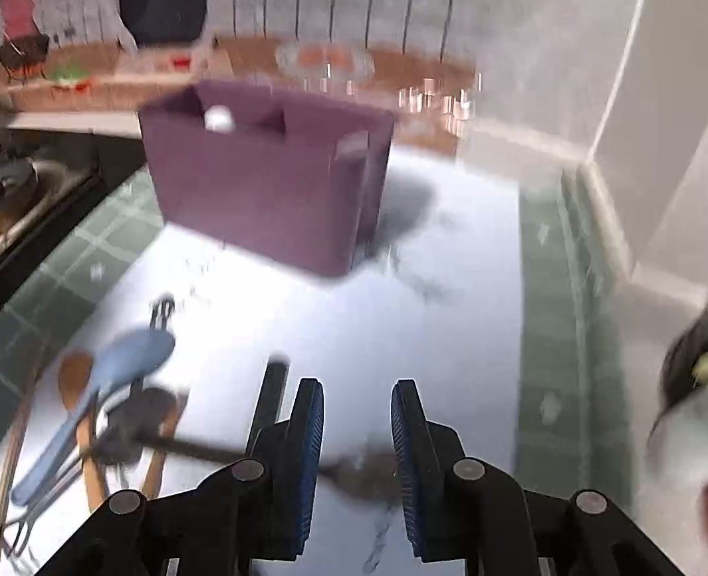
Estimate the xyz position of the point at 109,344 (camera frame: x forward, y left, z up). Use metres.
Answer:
(0.243, 0.168, -0.038)

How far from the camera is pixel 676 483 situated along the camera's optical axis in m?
0.185

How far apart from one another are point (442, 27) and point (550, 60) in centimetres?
11.4

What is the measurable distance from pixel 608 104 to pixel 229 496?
1.507ft

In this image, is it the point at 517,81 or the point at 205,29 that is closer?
the point at 517,81

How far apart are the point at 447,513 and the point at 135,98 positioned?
62.6 centimetres

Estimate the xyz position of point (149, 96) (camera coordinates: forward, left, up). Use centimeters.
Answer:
(48.3, 28.9, 27.0)

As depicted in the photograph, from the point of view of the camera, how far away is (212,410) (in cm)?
22.0

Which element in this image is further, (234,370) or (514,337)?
(514,337)

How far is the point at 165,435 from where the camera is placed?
0.204 meters

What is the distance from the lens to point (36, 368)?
0.218 m

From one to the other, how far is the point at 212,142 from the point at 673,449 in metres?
0.363

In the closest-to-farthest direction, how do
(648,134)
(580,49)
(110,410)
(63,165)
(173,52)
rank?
(110,410) → (648,134) → (580,49) → (63,165) → (173,52)

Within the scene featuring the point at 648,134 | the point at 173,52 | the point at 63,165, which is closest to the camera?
the point at 648,134

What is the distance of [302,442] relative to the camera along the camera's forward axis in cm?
8.7

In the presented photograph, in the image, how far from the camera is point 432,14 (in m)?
0.339

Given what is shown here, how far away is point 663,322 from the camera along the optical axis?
0.841 ft

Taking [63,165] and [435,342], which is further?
[63,165]

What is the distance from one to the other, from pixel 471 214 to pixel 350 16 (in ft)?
0.804

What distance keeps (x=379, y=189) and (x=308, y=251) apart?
71 millimetres

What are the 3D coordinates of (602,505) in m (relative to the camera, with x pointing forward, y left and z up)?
(0.059, -0.047, -0.041)

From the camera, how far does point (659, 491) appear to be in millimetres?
191

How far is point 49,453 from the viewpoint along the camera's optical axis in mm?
181
